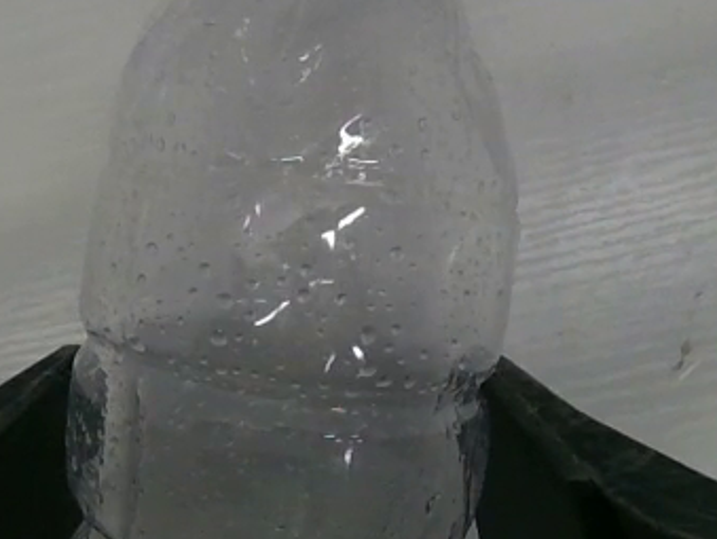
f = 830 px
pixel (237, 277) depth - 110mm.
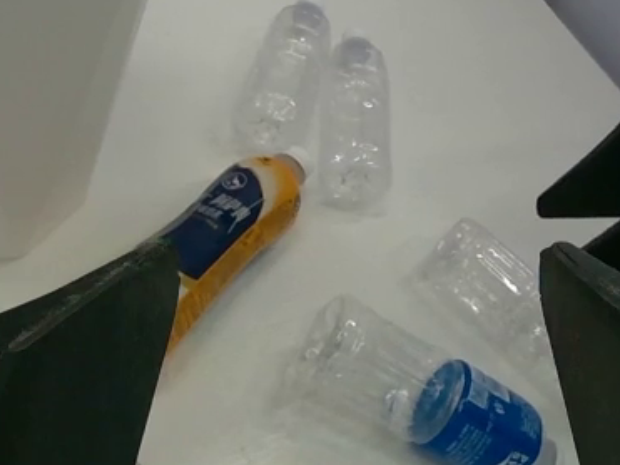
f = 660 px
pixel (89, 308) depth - 109mm.
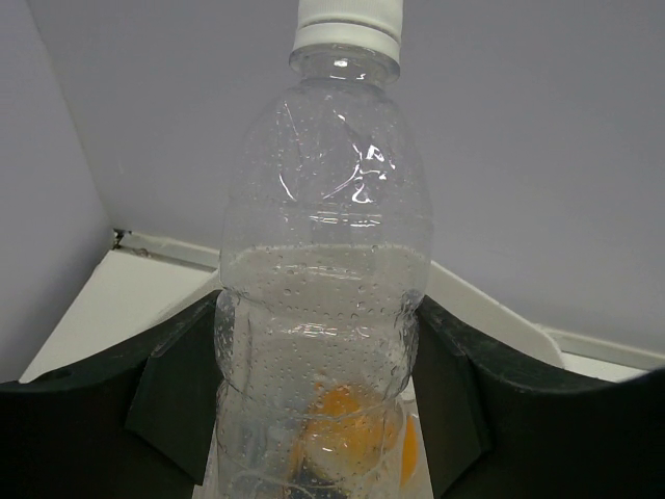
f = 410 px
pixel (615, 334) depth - 556mm.
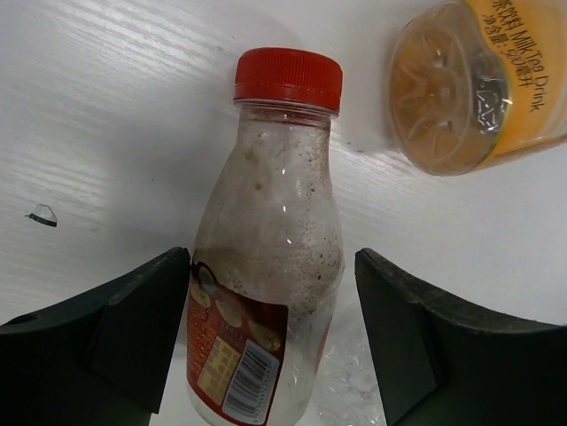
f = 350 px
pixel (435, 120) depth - 132mm.
